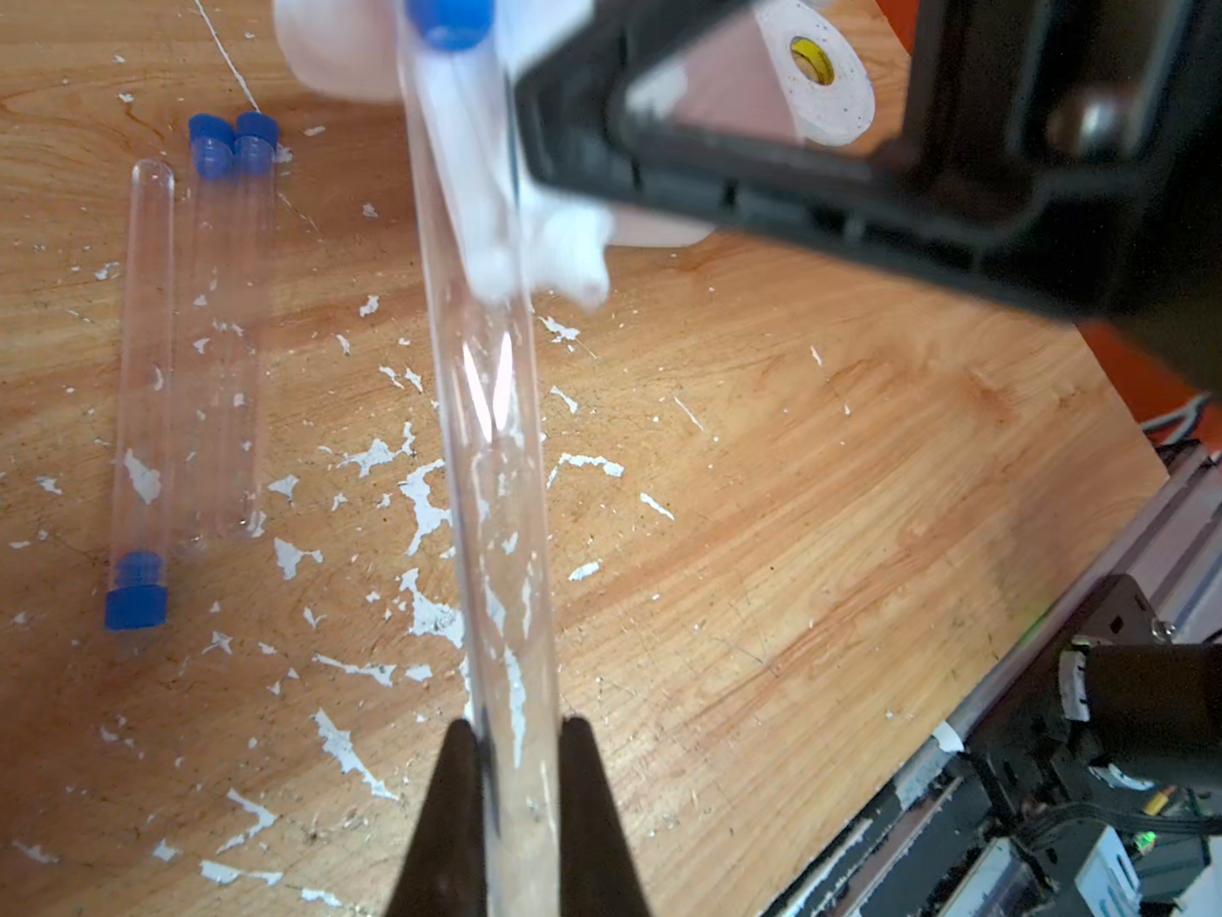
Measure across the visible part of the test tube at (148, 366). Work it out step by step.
Actual span ~ 16.4 cm
Edge pixels: (134, 629), (160, 162)
Span in pixels = sqrt((160 - 134)**2 + (629 - 162)**2) = 468 px
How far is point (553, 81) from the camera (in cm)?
8.1
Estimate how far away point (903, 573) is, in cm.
31.4
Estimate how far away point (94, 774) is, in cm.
16.9
